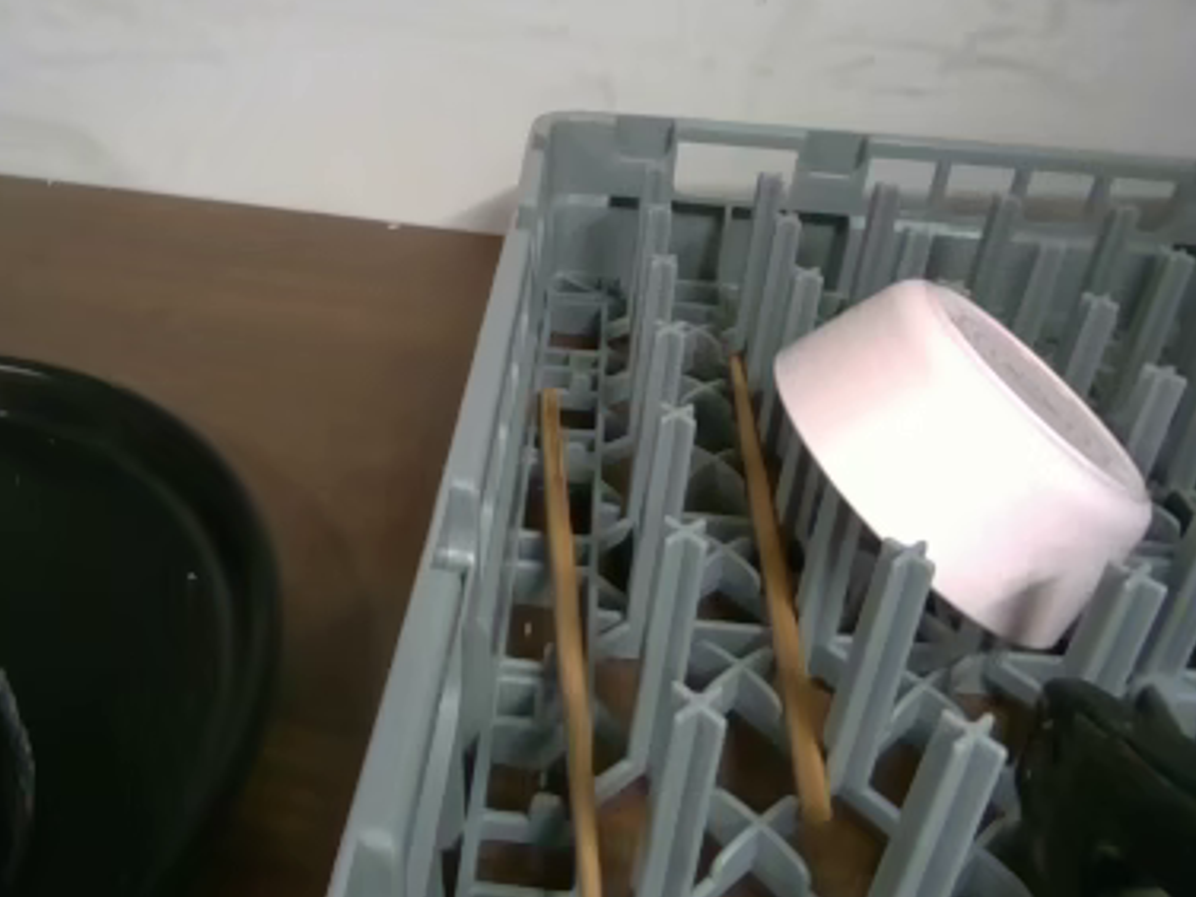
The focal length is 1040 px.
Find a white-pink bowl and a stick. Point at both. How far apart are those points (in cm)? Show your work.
White-pink bowl: pixel (974, 459), depth ≈ 27.6 cm
Stick: pixel (570, 653), depth ≈ 30.6 cm
Gap in the image plane ≈ 12.3 cm
Depth gap = 30.6 − 27.6 = 3.0 cm
Total distance = √(gap in the image plane² + depth gap²) = √(12.3² + 3.0²) = 12.7 cm
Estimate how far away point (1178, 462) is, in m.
0.426
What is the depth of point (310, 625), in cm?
35.2
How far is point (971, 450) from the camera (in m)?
0.277
